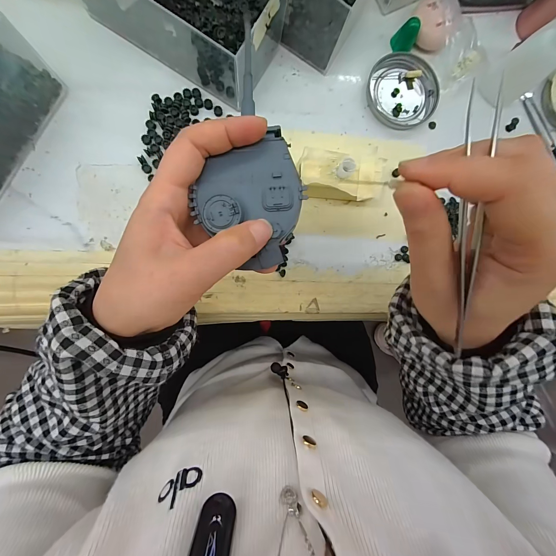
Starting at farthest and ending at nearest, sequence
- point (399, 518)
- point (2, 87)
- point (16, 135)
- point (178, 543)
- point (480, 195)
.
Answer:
point (16, 135)
point (2, 87)
point (399, 518)
point (178, 543)
point (480, 195)

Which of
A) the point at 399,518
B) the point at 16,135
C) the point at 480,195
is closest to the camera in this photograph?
the point at 480,195

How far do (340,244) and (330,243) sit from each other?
11mm

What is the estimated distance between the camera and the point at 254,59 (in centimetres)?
27.1

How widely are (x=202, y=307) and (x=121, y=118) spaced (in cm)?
20.1

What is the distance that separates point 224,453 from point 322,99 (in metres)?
0.34

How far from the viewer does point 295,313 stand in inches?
10.99

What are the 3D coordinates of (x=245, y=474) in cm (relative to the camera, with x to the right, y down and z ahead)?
(-2.1, 12.8, 17.1)

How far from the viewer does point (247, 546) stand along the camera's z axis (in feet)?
0.46

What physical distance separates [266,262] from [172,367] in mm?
94

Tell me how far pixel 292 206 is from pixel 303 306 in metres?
0.14

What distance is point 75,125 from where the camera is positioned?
254mm

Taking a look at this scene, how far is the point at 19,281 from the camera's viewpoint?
0.810 ft

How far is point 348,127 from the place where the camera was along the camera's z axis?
0.29 metres

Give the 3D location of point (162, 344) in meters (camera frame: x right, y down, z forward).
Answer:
(-0.075, 0.044, 0.172)

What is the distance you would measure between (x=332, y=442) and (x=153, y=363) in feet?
0.46

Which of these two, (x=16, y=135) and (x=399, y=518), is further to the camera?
(x=16, y=135)

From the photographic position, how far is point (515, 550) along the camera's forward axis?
0.15m

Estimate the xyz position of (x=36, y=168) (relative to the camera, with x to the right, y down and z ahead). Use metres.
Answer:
(-0.234, -0.106, 0.255)

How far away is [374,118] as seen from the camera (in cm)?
29.0

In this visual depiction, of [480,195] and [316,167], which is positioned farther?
[316,167]

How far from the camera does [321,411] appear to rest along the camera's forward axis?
0.732 feet

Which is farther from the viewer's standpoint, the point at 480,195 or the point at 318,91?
the point at 318,91
